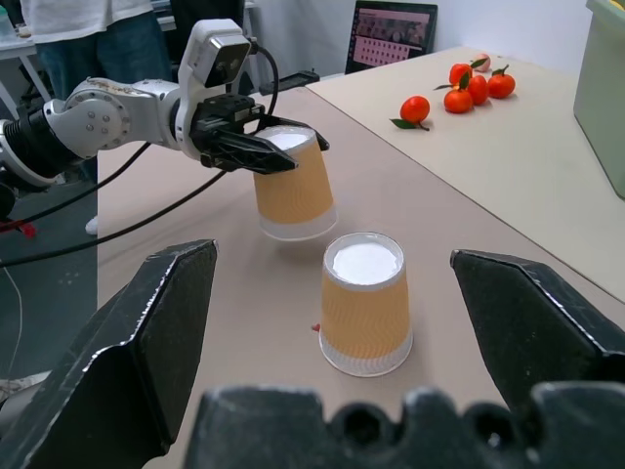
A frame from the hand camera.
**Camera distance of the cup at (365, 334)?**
I'd estimate 25.5 cm.

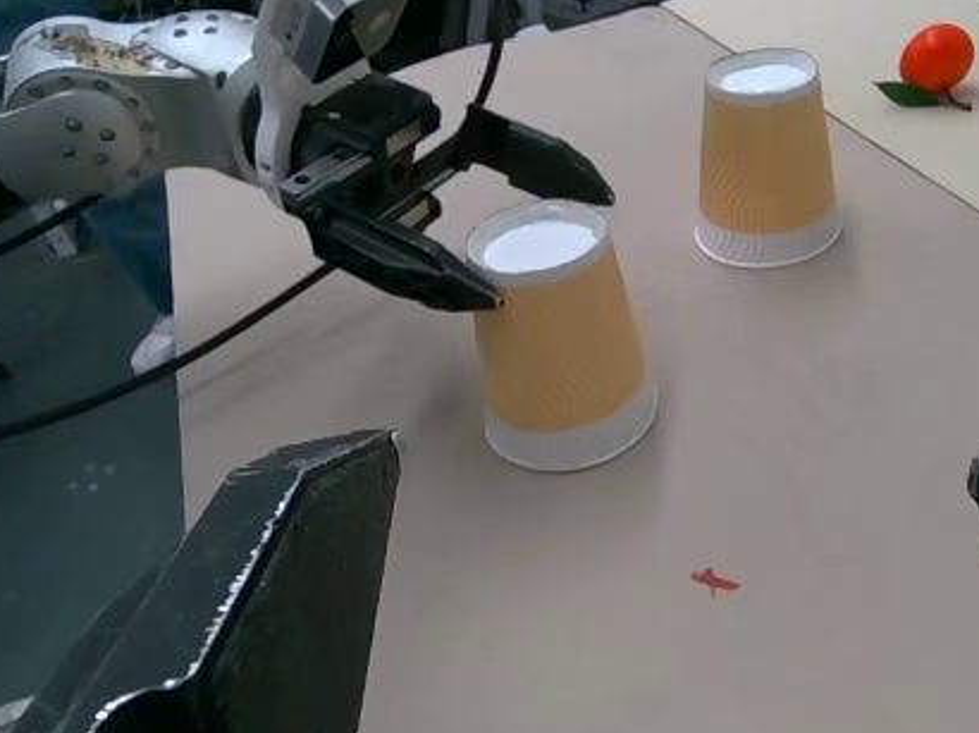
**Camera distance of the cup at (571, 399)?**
I'd estimate 35.7 cm.

